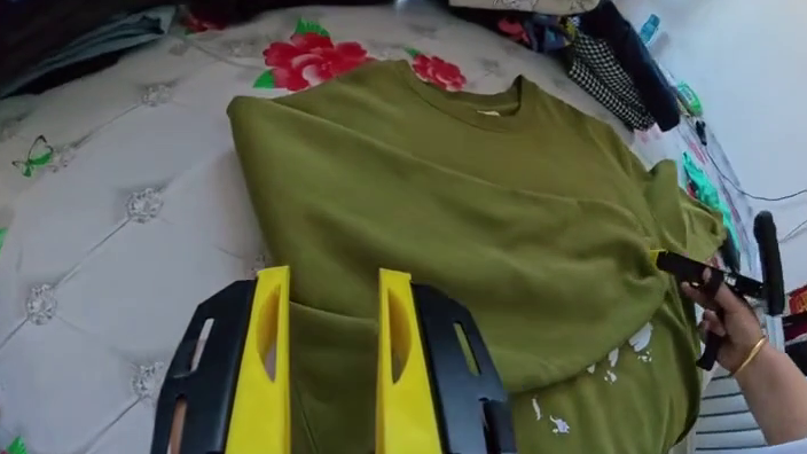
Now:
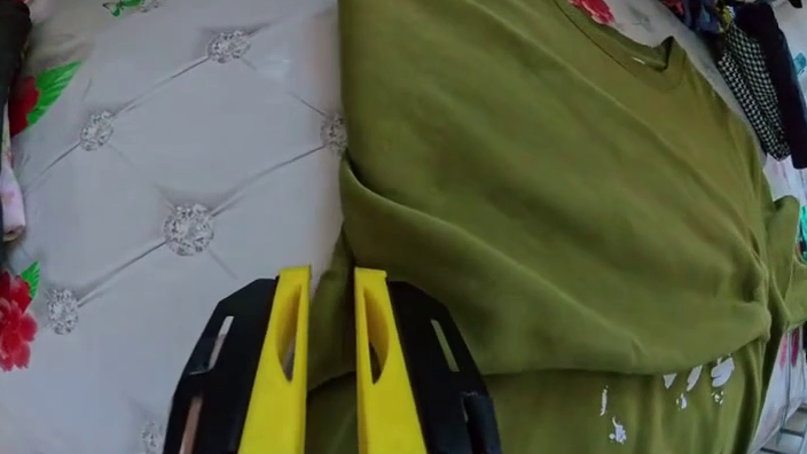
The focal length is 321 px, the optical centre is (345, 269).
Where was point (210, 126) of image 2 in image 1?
[148, 288]
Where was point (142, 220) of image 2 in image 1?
[111, 385]
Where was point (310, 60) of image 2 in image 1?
[219, 208]
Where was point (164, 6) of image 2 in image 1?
[73, 164]
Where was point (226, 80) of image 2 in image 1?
[151, 241]
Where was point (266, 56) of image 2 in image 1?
[180, 211]
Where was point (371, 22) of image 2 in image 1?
[265, 165]
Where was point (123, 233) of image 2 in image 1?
[96, 399]
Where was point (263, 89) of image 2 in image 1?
[185, 245]
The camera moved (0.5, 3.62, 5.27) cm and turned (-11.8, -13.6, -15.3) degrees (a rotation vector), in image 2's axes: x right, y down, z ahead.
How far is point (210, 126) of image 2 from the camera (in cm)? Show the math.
Same point in image 1: (148, 288)
Lens distortion: too large to triangulate
Estimated depth ≈ 22.6 cm
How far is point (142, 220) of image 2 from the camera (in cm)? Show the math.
Same point in image 1: (111, 385)
Lens distortion: too large to triangulate
Estimated depth ≈ 21.7 cm
